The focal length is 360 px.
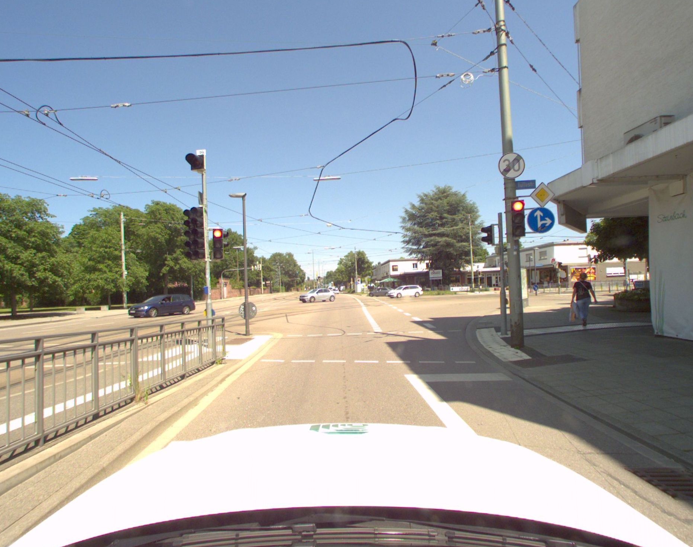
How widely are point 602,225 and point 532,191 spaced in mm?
8829

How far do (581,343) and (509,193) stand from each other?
12.0 feet

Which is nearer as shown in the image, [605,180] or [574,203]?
[605,180]

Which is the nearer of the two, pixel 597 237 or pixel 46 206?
pixel 597 237

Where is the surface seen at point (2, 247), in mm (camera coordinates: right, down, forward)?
(-23708, -1717, 24031)

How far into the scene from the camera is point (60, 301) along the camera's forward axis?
176ft

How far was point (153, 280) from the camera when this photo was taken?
2536 inches

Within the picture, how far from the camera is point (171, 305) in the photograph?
2384cm

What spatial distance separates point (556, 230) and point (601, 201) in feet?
8.60

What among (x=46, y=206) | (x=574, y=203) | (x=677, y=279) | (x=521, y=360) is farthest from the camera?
(x=46, y=206)

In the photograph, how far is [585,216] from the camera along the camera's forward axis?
1136 centimetres

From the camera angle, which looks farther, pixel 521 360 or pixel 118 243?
pixel 118 243

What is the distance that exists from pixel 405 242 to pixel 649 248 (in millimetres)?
58165

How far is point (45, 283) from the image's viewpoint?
26.2m

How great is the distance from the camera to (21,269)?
2368 cm

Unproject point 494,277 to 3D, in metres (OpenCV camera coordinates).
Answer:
(28.86, 0.92, 71.66)

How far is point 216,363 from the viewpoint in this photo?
720 centimetres

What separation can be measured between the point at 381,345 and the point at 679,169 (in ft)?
23.0

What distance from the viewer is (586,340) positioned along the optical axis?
843 cm

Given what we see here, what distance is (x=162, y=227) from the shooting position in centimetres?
4614

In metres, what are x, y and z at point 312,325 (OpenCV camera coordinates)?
(-1.42, 2.14, 14.77)

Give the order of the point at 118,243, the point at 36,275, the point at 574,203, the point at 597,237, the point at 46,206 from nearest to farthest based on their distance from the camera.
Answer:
1. the point at 574,203
2. the point at 597,237
3. the point at 36,275
4. the point at 46,206
5. the point at 118,243

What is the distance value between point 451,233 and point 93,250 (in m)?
49.9
